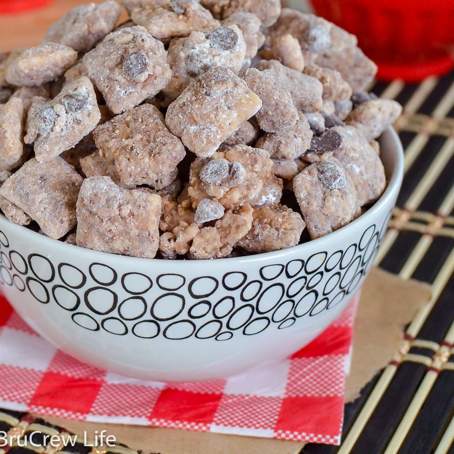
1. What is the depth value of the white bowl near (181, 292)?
Looking through the camera, the white bowl near (181, 292) is about 45.1 centimeters away.
